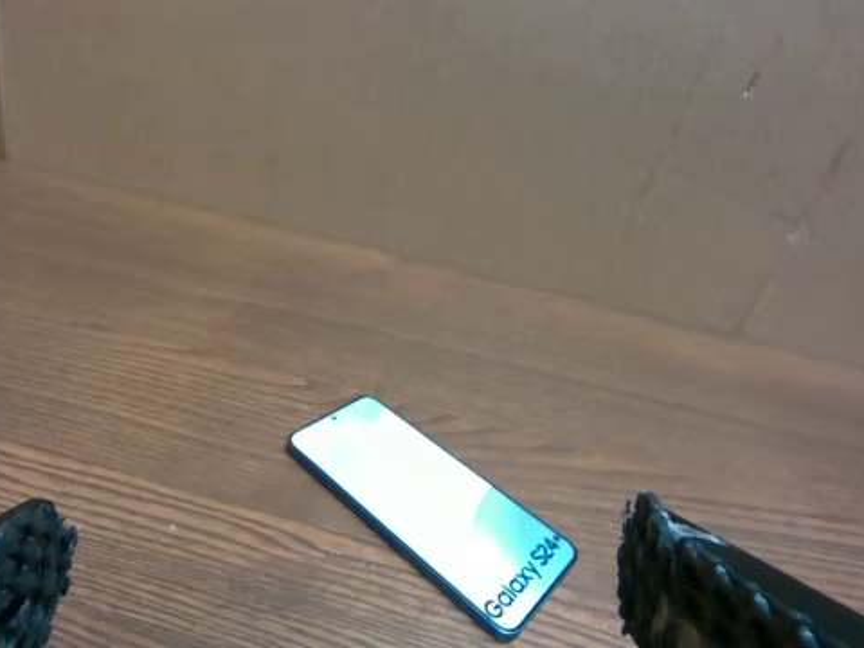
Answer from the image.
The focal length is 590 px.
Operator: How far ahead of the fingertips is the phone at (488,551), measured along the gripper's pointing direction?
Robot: ~14.6 cm
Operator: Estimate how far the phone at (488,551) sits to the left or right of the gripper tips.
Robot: right by 7.0 cm
